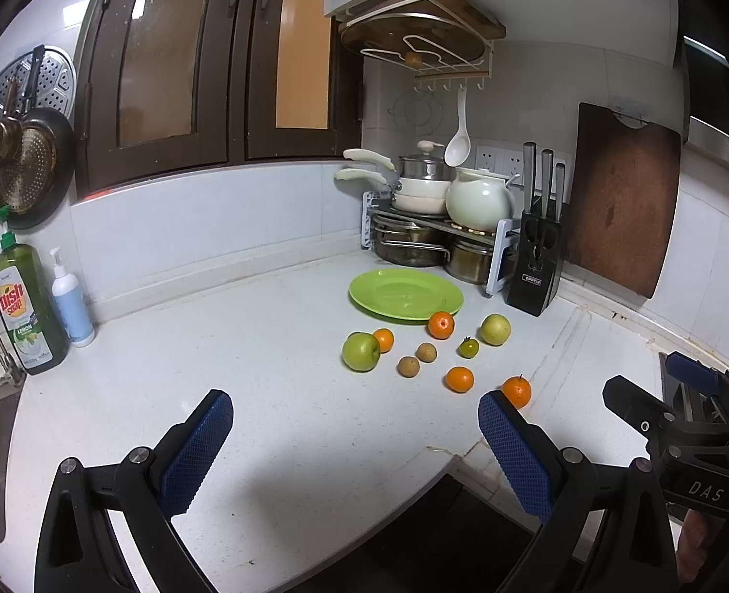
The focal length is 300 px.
Is the empty green plate at pixel (406, 295) more in the foreground than the point at (405, 133)? Answer: yes
What distance separates the yellow-green apple at pixel (495, 330) from the camera? Answer: 428 millimetres
Judging from the image, how far is the empty green plate at pixel (406, 295) from the yellow-green apple at pixel (495, 330)? Answer: 208 millimetres
Out of the point at (396, 111) and the point at (211, 411), which is closer in? Answer: the point at (211, 411)
Q: distance between the point at (186, 106) and the green apple at pixel (360, 350)? Answer: 636 millimetres
Is the green apple at pixel (360, 350) farther from the camera than the point at (254, 442), or is it the other way around? Answer: the green apple at pixel (360, 350)
